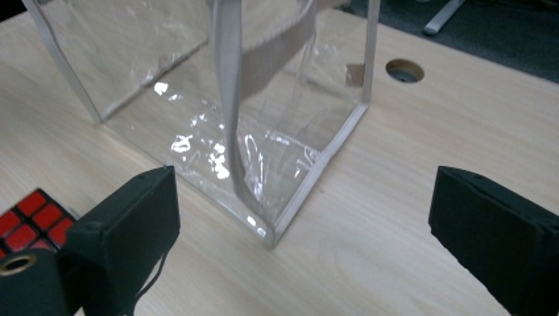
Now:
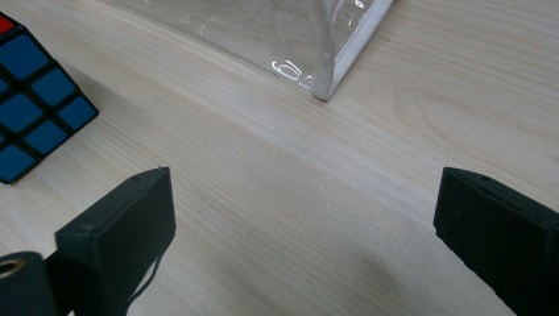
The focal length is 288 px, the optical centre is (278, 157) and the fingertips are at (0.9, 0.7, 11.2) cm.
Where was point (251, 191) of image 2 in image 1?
out of view
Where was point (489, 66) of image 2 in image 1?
[387, 218]
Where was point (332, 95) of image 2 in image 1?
[277, 243]
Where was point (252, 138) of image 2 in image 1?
[222, 277]
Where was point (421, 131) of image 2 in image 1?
[332, 274]
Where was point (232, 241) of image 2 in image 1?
out of view
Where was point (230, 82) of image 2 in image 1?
[210, 227]
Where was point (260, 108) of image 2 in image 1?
[229, 252]
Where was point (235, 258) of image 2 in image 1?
out of view
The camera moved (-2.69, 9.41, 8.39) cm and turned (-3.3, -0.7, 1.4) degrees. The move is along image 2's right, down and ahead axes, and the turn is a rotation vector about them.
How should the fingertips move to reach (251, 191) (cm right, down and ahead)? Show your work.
Match in image 1: out of view, so can't triangulate
Depth ≈ 13.6 cm
Right of the camera = (x − centre x) × depth / focal length = (251 − 278) × 13.6 / 288 = -1.3 cm
Down from the camera = (y − centre y) × depth / focal length = (191 − 157) × 13.6 / 288 = 1.6 cm
Offset = (right, down, depth) − fingertips = (-1.3, 1.6, 13.6) − (0.9, 0.7, 11.2) = (-2.2, 0.9, 2.4) cm
If I closed now, would that point be between the fingertips? no
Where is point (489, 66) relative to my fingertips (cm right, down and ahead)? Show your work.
Match in image 1: (387, 218)
Lens distortion: small
Without the rotation = (387, 218) rotated by (3.3, 0.7, -1.4) degrees = (391, 198)
Disparity in y = 198 − 66 = 132 px
Pixels from centre = 198 − 157 = 41 px
Depth = (focal length × move down − pixels from centre × move ahead) / disparity = (288 × 9.41 − 41 × 8.39) / 132 = (2710.08 − 343.99) / 132 = 2366.09 / 132 = 17.9 cm
Right of the camera ≈ 13.2 cm
Down from the camera ≈ -5.8 cm
Offset = (right, down, depth) − fingertips = (13.2, -5.8, 17.9) − (0.9, 0.7, 11.2) = (12.3, -6.5, 6.7) cm
If I closed now, would that point be between the fingertips? no
